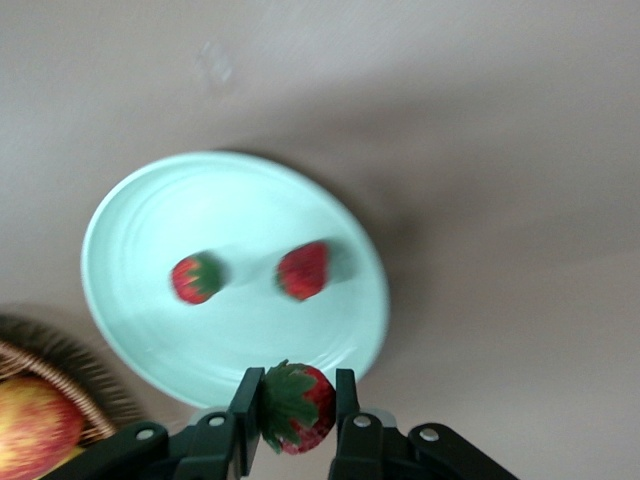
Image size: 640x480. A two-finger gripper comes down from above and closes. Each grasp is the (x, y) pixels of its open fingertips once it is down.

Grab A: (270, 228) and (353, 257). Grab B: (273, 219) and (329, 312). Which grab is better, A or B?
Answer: B

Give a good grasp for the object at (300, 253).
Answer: [[264, 251], [344, 278]]

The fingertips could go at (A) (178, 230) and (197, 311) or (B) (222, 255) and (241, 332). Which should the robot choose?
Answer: A

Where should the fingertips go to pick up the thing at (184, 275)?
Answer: [[168, 247], [233, 298]]

